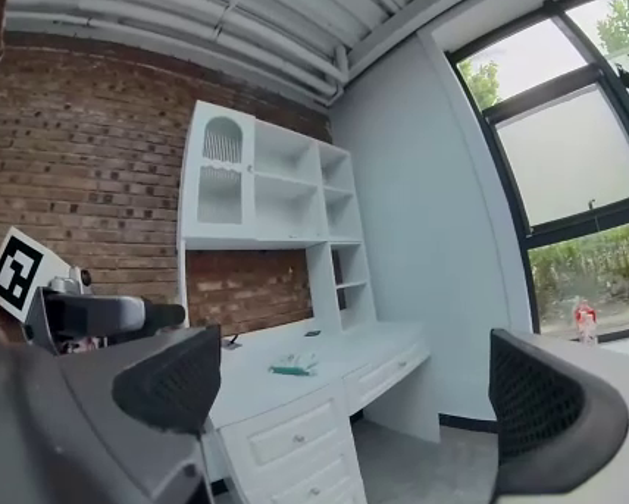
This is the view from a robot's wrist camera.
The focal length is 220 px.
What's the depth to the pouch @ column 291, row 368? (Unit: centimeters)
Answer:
71.4 cm.
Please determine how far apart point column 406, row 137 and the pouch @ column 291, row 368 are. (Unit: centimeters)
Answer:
140.7 cm.
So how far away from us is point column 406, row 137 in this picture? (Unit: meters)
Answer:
1.235 m.
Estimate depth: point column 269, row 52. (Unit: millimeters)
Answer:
1209 mm.
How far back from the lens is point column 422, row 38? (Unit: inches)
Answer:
41.3 in.
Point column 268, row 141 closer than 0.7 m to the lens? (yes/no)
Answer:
No.
